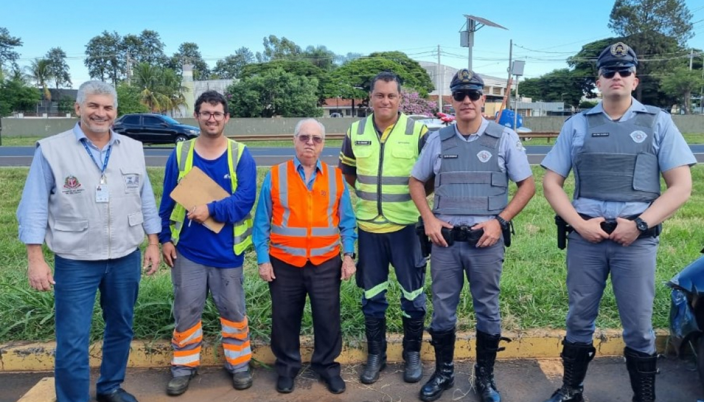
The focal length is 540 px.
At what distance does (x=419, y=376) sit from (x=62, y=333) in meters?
2.24

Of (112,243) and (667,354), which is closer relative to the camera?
(112,243)

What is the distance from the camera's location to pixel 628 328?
3156mm

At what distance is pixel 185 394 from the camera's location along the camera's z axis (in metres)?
3.54

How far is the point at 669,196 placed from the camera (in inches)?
118

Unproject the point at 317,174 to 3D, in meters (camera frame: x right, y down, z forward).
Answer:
(-0.22, -0.17, 3.50)

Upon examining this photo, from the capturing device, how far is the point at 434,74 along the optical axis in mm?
72188

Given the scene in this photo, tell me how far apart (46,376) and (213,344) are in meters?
1.15

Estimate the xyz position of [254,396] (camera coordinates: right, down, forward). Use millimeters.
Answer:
(-638, 1275, 3529)

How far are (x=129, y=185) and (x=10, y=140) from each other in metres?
28.5

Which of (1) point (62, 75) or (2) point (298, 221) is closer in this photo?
(2) point (298, 221)

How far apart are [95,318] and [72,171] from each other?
1626mm

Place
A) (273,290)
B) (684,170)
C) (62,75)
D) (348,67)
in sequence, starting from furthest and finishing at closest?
(62,75)
(348,67)
(273,290)
(684,170)

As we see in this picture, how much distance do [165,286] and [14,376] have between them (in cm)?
124

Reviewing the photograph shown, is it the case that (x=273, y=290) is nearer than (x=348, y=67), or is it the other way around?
(x=273, y=290)

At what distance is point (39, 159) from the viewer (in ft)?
9.66

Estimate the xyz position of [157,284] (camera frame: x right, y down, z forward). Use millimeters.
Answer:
(-1666, 718, 4641)

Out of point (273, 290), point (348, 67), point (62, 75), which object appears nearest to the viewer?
point (273, 290)

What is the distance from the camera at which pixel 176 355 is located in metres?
3.61

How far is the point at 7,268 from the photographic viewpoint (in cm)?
541

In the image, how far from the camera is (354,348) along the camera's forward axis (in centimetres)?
404

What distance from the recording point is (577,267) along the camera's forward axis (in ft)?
10.5

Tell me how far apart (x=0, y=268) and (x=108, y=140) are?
324cm
